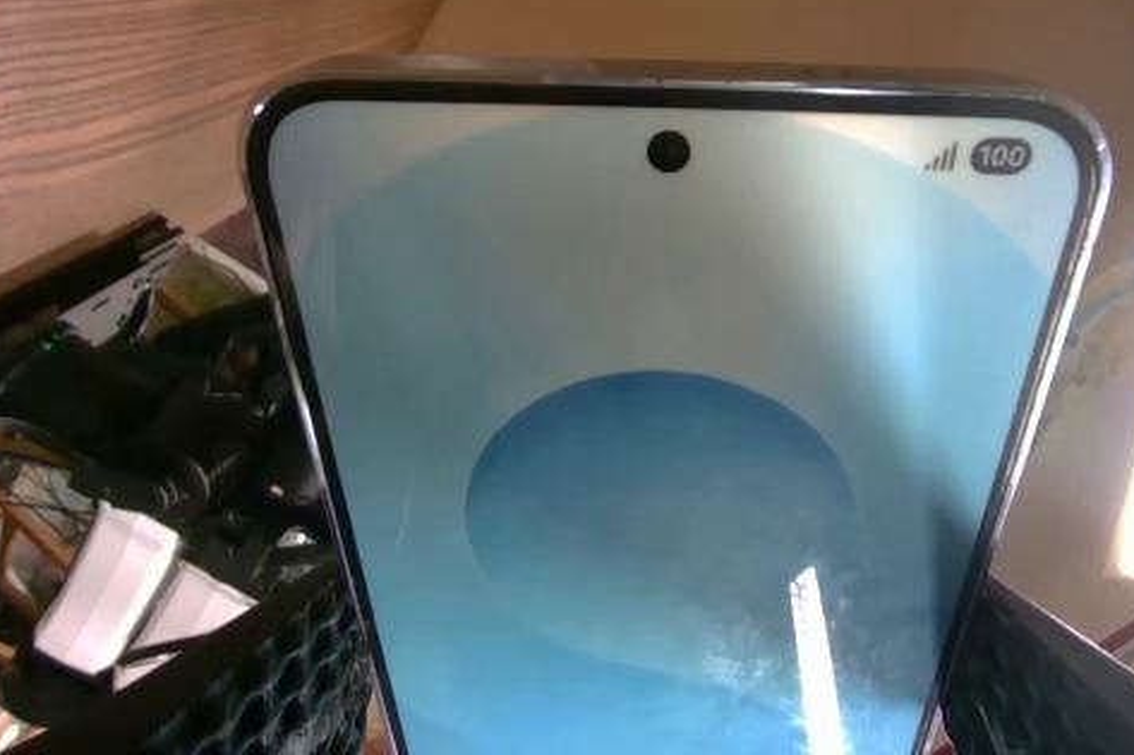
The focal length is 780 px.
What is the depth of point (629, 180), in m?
0.07
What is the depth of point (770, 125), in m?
0.06
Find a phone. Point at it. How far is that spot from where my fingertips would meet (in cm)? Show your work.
Where the fingertips would meet: pixel (657, 601), depth ≈ 9.5 cm
Phone: pixel (677, 288), depth ≈ 7.1 cm
Forward = object depth - fingertip depth = 7.1 - 9.5 = -2.4 cm
Right of the fingertips ≈ 0.2 cm
Down from the fingertips ≈ -3.7 cm
Total distance = √(forward² + right² + down²) = √((-2.4)² + 0.2² + (-3.7)²) = 4.4 cm
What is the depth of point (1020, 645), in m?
0.08
